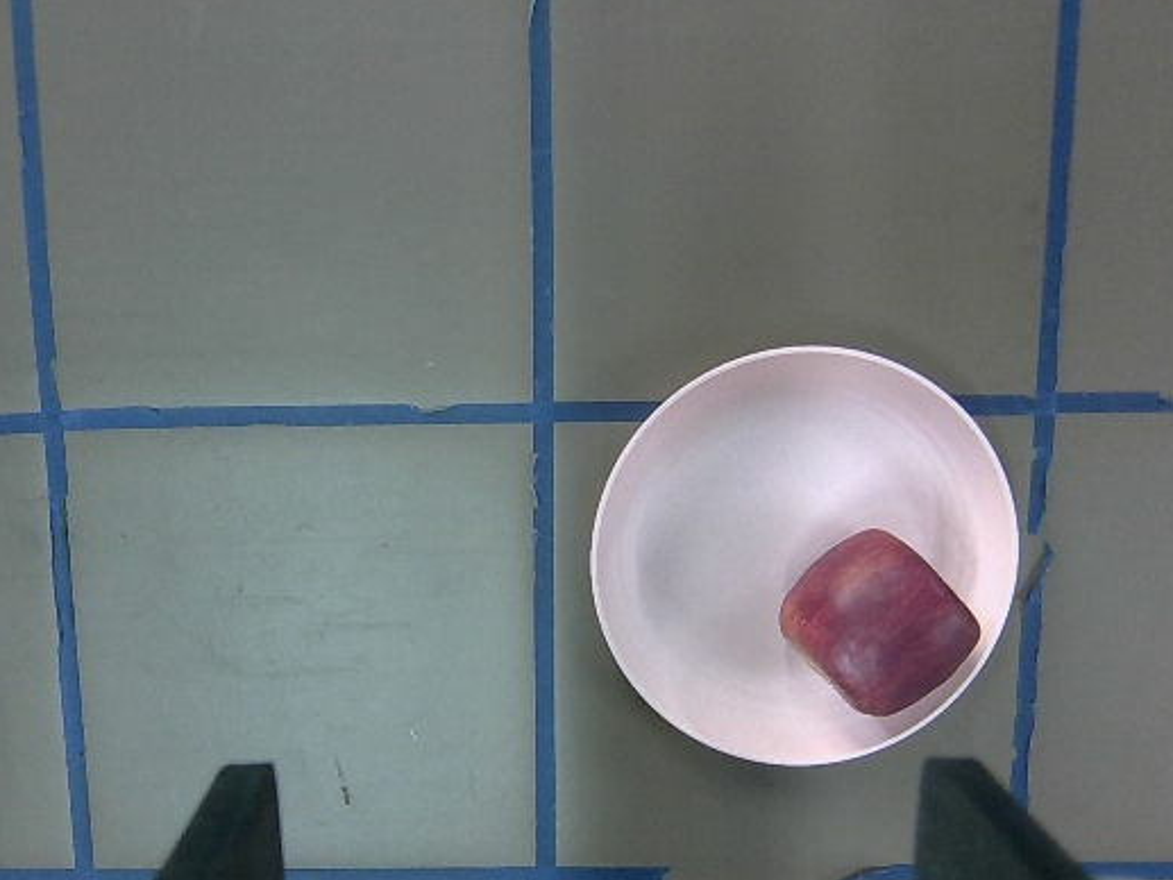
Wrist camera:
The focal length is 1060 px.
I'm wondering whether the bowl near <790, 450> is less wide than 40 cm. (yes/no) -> Yes
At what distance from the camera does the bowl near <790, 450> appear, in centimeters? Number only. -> 50.7
